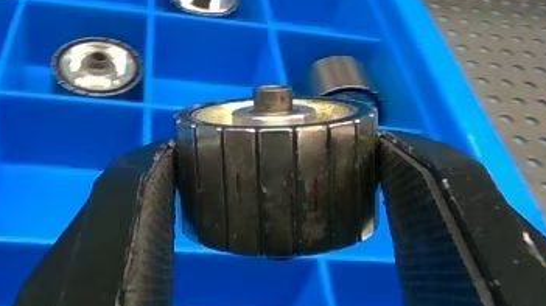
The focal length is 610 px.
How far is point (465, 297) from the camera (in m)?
0.067
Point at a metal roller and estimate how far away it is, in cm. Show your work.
Position in the image: (266, 174)
Opposite edges: (178, 170), (375, 170)
Size in pixels = 375 − 178 = 197 px
True size ≈ 3.3 cm
Distance from the camera = focal length × true size / size in pixels = 610 × 3.3 / 197 = 10.2 cm
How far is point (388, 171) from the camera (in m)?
0.099
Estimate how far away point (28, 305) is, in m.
0.066
